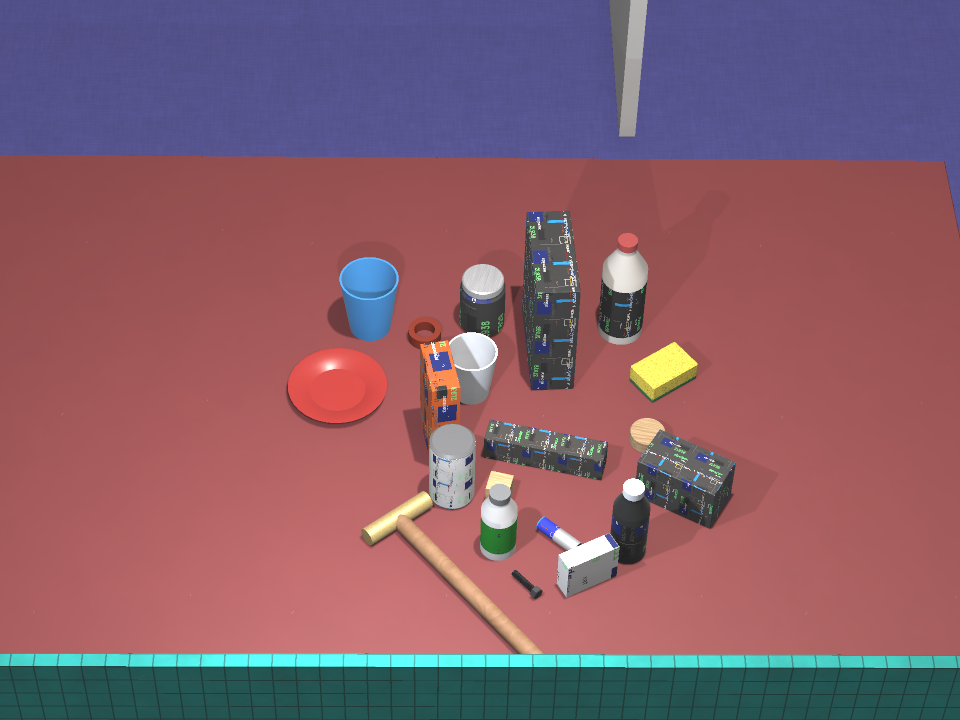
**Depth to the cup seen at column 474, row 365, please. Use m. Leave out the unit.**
3.53

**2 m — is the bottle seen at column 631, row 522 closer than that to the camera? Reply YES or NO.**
NO

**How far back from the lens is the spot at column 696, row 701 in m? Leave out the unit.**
3.06

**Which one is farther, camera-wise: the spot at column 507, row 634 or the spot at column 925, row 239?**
spot at column 925, row 239

